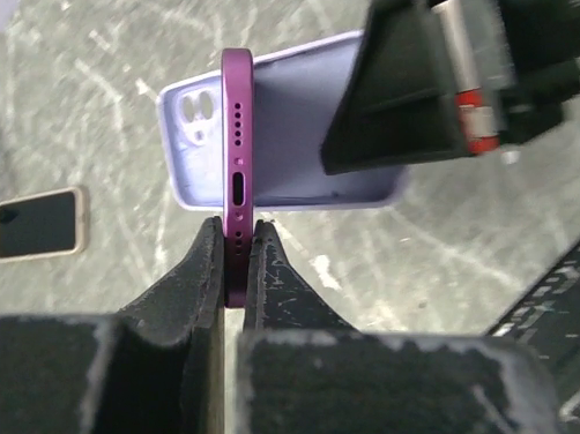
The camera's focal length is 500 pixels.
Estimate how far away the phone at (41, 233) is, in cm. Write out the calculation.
Real span ≈ 7.6 cm
Endpoints: (36, 194), (44, 256)
Span in the image = √((44 - 36)² + (256 - 194)²) = 63 px
Depth = focal length × real span / span in the image = 500 × 7.6 / 63 = 60.3 cm
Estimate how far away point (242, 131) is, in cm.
11.7
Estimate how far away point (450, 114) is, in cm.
16.2
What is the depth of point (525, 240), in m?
0.368
